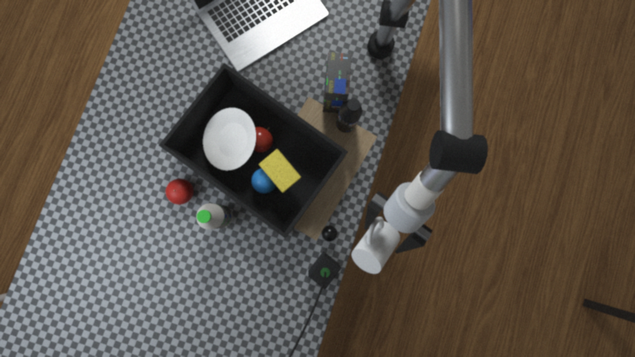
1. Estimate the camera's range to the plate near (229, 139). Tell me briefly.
96.4 cm or so.
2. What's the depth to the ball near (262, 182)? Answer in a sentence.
The ball near (262, 182) sits about 92.7 cm away.
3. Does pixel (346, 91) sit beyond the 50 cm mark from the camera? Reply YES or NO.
YES
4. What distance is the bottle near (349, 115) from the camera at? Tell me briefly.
Depth: 87.9 cm.
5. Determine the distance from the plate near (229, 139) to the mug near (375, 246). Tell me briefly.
approx 49.5 cm
